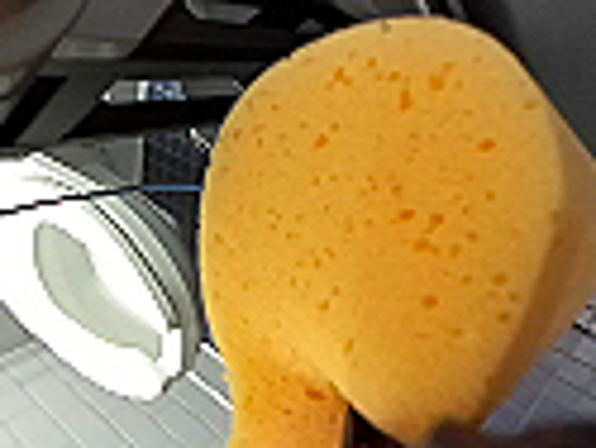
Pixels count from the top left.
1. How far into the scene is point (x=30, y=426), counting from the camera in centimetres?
111.2 cm
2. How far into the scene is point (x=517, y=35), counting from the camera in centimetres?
36.9 cm
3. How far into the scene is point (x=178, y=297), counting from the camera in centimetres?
66.7 cm
